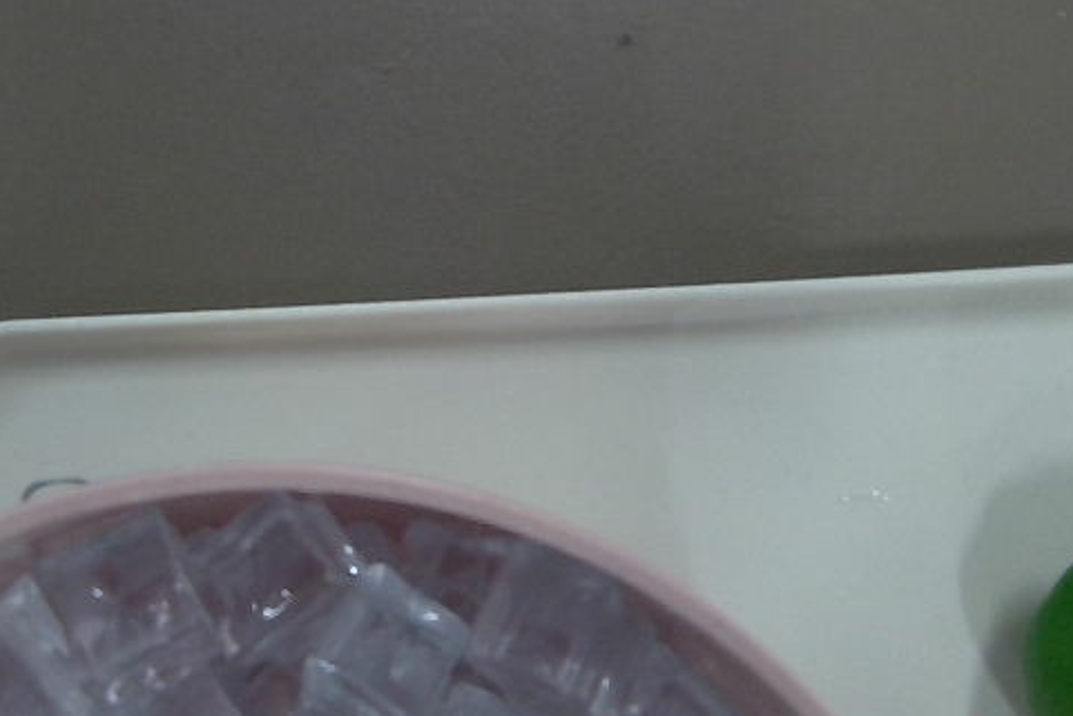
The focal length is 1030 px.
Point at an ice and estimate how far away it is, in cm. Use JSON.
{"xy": [119, 589], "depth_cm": 16.8}
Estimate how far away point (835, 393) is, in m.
0.233
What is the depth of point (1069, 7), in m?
0.238
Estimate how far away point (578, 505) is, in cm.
23.3
